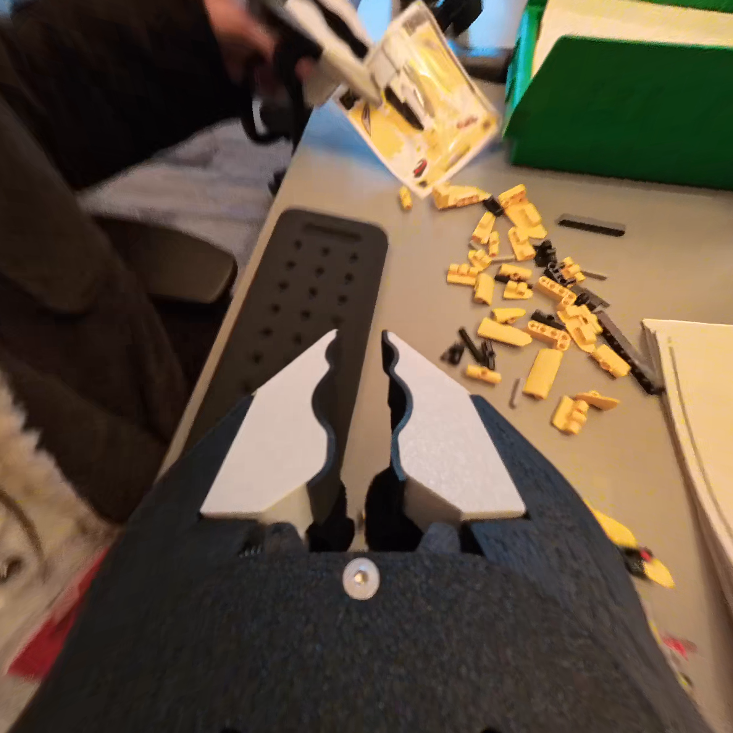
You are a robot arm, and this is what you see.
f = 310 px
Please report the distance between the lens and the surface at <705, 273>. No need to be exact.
0.26m

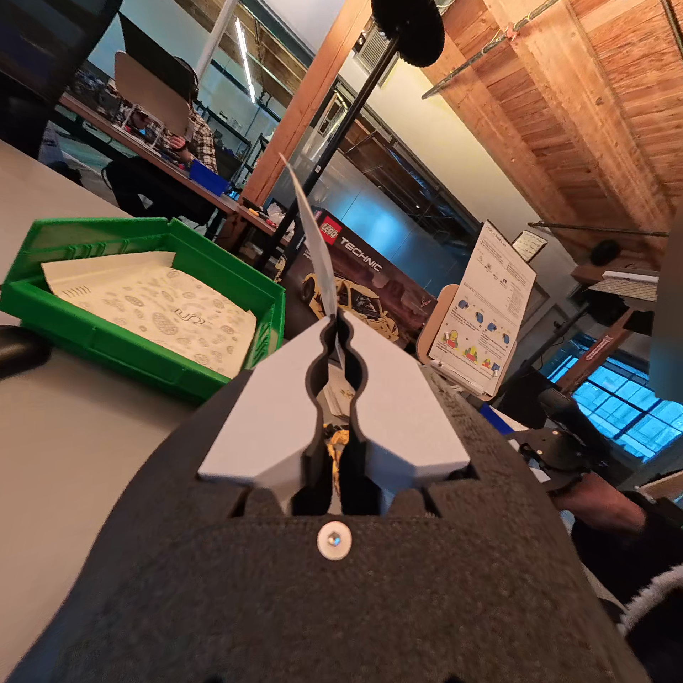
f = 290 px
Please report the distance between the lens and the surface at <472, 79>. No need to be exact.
3.37m

